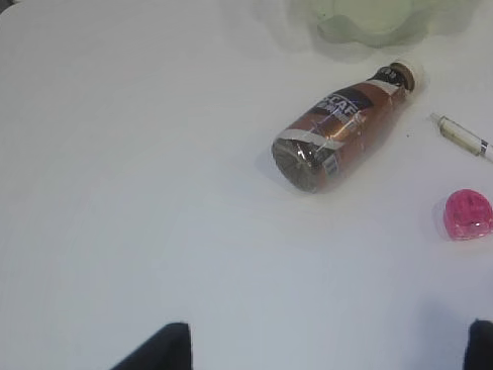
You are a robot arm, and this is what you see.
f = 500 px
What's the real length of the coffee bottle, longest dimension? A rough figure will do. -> Best guess, 16 cm.
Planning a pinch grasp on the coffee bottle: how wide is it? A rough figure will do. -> 6 cm wide.
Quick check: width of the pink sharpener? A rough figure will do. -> About 4 cm, judging by the image.
